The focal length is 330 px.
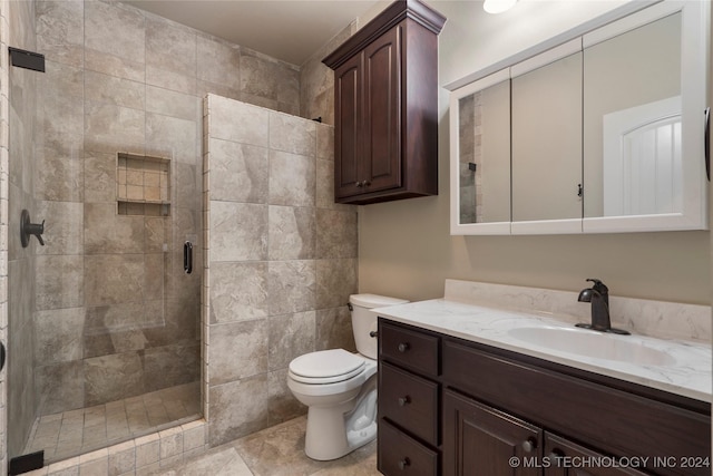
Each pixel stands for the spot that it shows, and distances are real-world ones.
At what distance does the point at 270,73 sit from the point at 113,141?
1.46m

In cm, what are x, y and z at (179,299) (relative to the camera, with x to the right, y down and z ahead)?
(-115, 40, 213)

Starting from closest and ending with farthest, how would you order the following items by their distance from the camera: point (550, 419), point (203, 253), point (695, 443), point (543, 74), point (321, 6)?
point (695, 443), point (550, 419), point (543, 74), point (203, 253), point (321, 6)

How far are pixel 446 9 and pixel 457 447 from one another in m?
2.23

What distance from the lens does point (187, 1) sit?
2.28 m

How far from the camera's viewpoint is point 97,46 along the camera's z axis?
222 cm

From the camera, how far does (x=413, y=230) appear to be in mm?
2105

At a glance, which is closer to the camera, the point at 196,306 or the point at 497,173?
the point at 497,173

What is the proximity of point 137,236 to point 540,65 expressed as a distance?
2.47 m

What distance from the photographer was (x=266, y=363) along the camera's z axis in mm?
2082

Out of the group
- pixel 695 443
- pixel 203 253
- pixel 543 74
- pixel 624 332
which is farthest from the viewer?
pixel 203 253

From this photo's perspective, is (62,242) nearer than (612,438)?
No

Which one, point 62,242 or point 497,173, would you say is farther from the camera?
point 62,242

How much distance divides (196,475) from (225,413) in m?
0.32

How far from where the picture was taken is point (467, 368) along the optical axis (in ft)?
3.85

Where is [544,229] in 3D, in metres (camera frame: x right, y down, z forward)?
(0.81, -0.04, 1.41)

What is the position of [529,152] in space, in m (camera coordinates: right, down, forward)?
(0.81, -0.40, 1.52)

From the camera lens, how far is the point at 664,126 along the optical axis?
3.70 feet

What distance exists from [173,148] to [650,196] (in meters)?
2.45

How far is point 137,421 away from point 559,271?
237 centimetres

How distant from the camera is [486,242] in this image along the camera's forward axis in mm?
1708

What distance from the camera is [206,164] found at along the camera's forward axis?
75.5 inches

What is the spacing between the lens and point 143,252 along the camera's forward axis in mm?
2156
